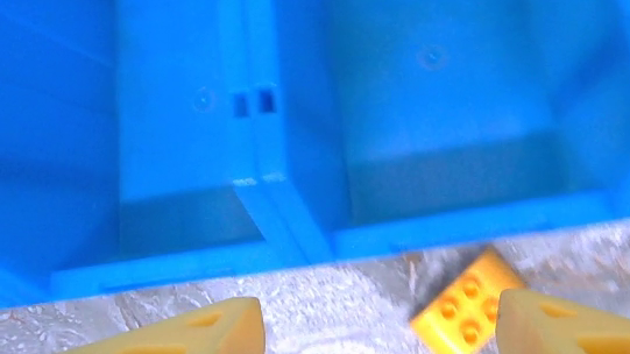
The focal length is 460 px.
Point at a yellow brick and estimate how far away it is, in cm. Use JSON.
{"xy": [466, 311], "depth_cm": 23.8}
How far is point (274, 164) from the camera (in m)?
0.169
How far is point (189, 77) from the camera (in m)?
0.306
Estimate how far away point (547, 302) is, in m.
0.083
